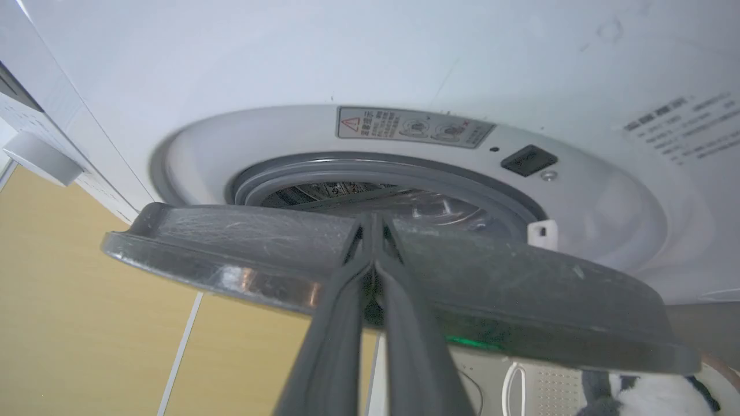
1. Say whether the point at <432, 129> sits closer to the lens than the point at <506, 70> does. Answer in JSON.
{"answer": false}
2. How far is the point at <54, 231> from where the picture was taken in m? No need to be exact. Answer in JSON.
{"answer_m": 0.86}
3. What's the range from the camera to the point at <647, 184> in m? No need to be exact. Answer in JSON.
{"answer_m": 0.14}
